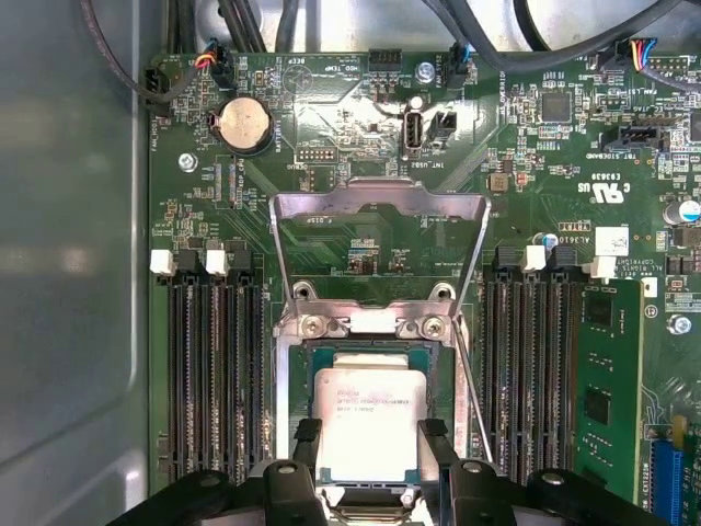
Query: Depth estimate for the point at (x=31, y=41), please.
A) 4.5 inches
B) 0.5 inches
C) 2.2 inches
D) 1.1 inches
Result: A
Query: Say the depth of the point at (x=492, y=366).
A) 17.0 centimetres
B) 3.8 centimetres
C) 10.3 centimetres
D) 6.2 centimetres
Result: A
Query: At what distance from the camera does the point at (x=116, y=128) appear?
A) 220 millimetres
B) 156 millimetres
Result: B
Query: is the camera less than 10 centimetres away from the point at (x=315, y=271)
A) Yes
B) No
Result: B
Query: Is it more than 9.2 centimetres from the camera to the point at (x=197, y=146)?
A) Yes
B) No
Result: A
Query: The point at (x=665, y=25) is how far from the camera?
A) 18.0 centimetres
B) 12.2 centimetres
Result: A
